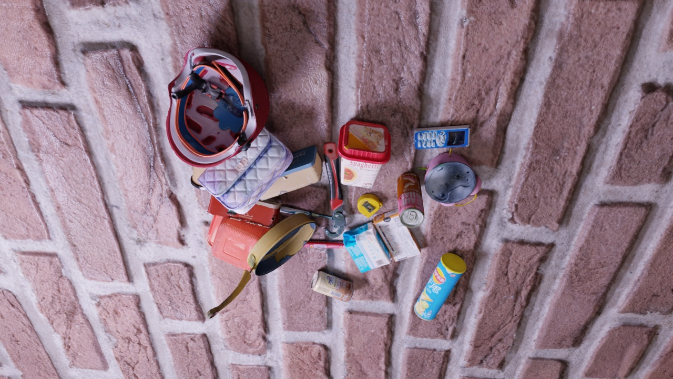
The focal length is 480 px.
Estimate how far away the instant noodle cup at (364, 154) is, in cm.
109.3
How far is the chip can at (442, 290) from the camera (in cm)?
134.5
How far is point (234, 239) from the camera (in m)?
1.235
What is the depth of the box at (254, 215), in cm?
118.9
